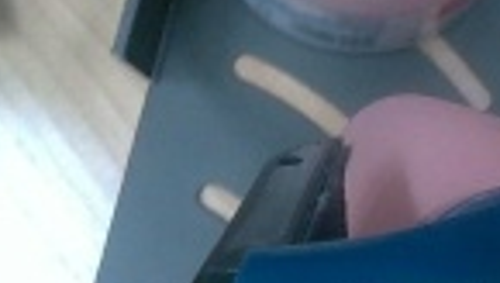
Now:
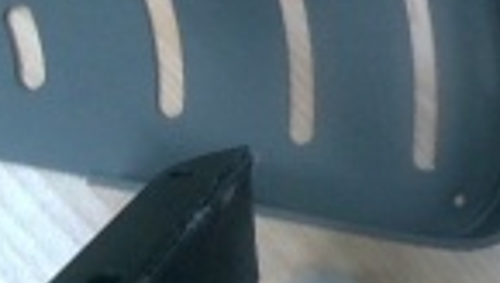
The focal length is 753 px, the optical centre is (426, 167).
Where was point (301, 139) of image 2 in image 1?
out of view
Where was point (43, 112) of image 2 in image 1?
out of view
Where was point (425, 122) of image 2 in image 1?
out of view
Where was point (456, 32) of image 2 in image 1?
out of view
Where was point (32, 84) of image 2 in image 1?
out of view
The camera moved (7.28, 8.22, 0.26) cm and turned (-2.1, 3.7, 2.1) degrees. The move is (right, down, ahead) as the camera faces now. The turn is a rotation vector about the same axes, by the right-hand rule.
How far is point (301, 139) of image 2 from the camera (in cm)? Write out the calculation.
Same point in image 1: out of view, so can't triangulate
Depth by eye ~ 23.8 cm
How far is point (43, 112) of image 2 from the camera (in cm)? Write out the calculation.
Same point in image 1: out of view, so can't triangulate
Depth by eye ~ 22.4 cm
